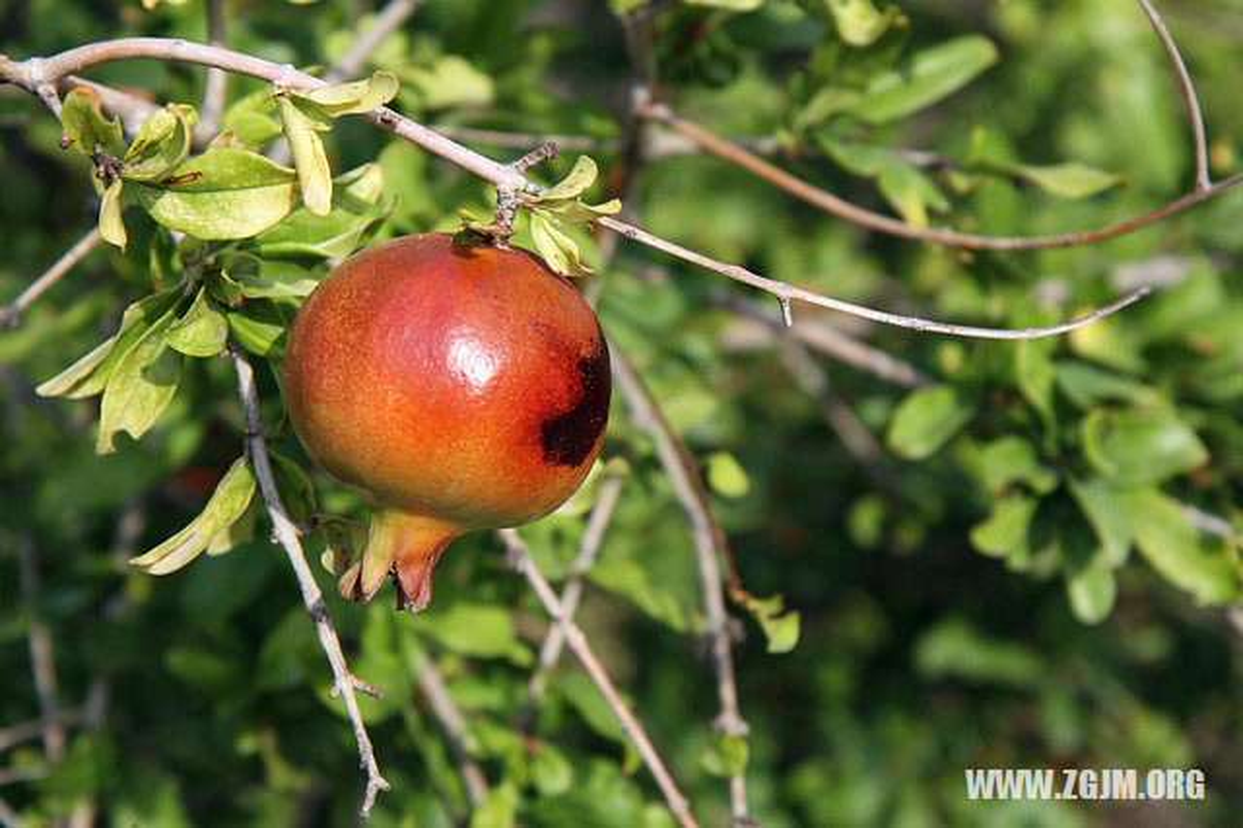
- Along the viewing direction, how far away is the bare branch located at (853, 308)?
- 43.6 centimetres
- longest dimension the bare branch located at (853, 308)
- 12.7 centimetres
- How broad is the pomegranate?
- 7.4 centimetres
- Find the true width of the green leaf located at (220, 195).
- 2.1 centimetres
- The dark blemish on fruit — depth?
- 44.6 centimetres
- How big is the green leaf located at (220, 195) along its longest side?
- 4.0 centimetres
